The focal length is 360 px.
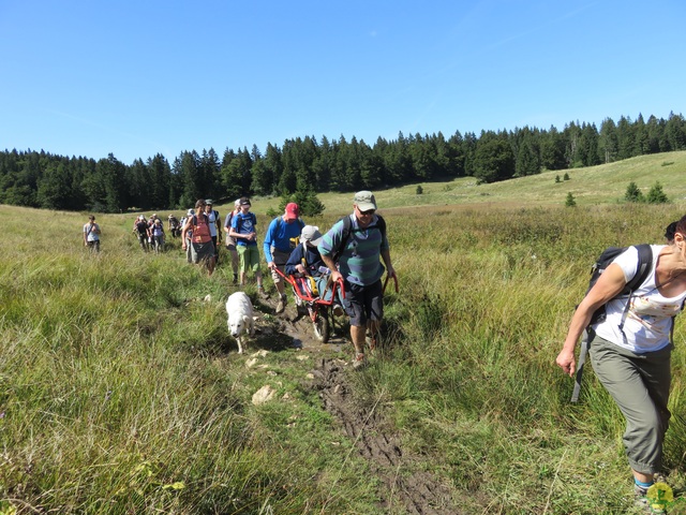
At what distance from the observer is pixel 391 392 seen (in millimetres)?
3455

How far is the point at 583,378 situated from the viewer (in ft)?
9.78

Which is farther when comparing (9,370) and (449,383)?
(449,383)

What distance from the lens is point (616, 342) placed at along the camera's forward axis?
217cm

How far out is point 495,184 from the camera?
238ft

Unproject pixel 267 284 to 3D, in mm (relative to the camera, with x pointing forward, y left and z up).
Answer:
(8016, 1661, -601)

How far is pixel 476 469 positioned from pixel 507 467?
21 centimetres

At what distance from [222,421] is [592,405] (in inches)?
107

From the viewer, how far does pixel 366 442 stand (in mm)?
2943

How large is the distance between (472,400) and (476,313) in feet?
4.47

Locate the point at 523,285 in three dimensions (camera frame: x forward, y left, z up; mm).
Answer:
(4602, -2280, -359)

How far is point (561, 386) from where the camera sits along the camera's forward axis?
3.03 meters

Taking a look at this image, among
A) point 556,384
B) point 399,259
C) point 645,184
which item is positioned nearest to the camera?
point 556,384

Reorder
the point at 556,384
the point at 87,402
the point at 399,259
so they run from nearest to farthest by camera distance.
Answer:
the point at 87,402 < the point at 556,384 < the point at 399,259

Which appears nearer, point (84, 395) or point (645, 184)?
point (84, 395)

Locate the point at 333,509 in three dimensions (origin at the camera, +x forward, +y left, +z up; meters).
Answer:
(2.04, 0.05, -1.41)

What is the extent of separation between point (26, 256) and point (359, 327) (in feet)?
18.0

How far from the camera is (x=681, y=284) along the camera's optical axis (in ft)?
6.63

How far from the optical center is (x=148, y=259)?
781 centimetres

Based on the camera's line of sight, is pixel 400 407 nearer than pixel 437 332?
Yes

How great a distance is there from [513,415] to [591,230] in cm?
738

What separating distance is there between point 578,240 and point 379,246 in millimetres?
5409

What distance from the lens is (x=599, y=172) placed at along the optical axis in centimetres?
6069
